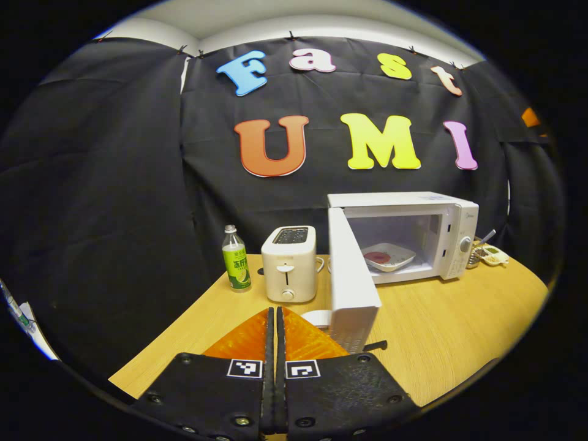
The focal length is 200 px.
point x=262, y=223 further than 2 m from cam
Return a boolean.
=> false
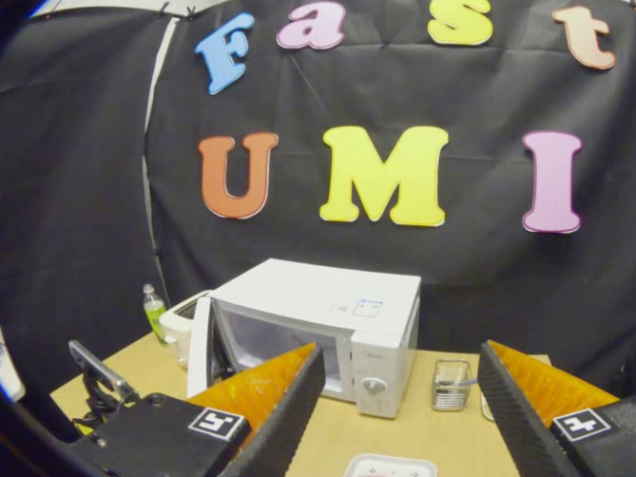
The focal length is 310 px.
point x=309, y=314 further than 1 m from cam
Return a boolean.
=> false
